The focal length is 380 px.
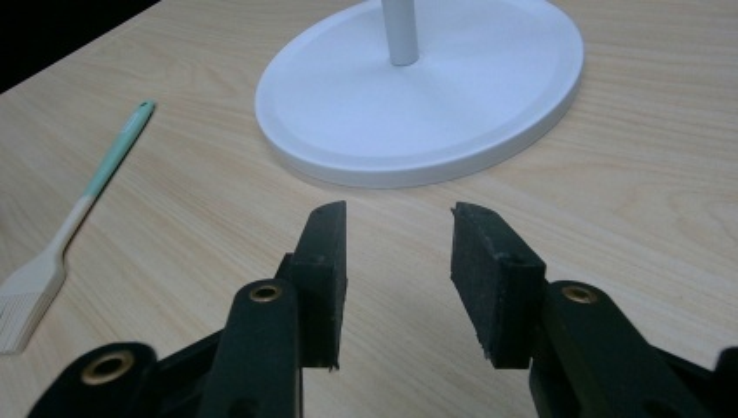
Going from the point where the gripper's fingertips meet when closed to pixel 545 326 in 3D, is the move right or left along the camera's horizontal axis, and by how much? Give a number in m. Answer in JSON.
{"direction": "right", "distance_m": 0.023}

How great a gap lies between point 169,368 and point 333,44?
0.877ft

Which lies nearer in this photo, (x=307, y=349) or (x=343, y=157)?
(x=307, y=349)

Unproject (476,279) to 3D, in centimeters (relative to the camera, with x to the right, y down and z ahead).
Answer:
(2.3, 1.5, 8.2)

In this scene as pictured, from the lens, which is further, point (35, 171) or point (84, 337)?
point (35, 171)

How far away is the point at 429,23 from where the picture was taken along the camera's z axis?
0.272 metres

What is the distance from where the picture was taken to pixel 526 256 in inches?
2.81

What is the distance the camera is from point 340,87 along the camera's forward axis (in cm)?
24.5

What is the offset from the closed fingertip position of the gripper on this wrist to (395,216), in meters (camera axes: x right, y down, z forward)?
(0.004, -0.003, 0.070)

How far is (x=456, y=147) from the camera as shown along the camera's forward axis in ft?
0.612

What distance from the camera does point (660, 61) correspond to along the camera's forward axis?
210mm

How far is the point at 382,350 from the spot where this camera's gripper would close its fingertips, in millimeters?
57

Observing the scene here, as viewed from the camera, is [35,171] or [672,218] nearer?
[672,218]

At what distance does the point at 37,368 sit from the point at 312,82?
0.213m

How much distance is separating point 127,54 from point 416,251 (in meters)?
0.398

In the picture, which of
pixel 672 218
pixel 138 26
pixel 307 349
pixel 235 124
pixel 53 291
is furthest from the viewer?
pixel 138 26

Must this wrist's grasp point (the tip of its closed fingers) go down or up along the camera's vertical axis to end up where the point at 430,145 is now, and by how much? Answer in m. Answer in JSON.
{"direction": "up", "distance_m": 0.038}

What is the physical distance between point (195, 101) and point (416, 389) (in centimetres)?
26.8

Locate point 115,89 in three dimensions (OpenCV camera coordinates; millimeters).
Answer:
(-232, -109, 345)

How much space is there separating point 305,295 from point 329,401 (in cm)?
8.4

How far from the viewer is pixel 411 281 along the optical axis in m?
0.160

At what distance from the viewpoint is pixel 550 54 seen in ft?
0.713

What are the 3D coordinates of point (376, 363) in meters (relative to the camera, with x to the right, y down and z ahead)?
(0.003, 0.058, 0.141)

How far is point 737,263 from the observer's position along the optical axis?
13.6 cm

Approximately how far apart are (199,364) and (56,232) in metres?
0.233

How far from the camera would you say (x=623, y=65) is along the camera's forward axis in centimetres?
21.5

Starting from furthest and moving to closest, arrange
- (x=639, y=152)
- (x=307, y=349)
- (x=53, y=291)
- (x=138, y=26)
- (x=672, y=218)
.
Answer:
1. (x=138, y=26)
2. (x=53, y=291)
3. (x=639, y=152)
4. (x=672, y=218)
5. (x=307, y=349)
